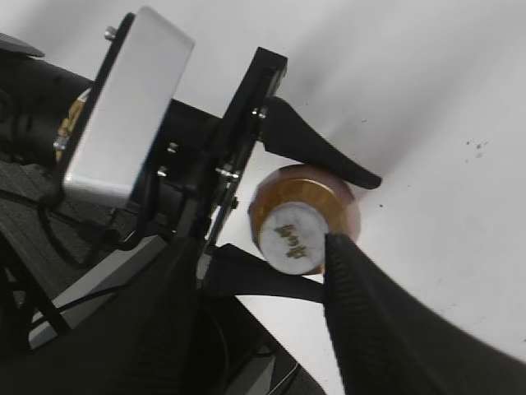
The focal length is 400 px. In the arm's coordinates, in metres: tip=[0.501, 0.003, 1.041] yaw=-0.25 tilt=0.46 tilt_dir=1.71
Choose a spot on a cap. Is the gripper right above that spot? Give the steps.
Cap: pixel (293, 239)
Where the gripper would land: (281, 241)
Error right in the image ≈ 0.006 m
Error up in the image ≈ 0.001 m
Image right, in the arm's axes = (cos(yaw), sin(yaw)) = (cos(-0.25), sin(-0.25)) = (0.969, -0.247)
Image up, in the arm's axes = (-sin(yaw), cos(yaw)) = (0.247, 0.969)
Move = error right × image right + error up × image up = 0.006 × (0.969, -0.247) + 0.001 × (0.247, 0.969) = (0.006, -0.001) m
Target = tip + move = (0.501, 0.003) + (0.006, -0.001) = (0.507, 0.002) m
Length of the move = √(0.006² + (-0.001)²) = 0.006 m
Lined up (within 0.02 m)? 0.006 < 0.02, so yes
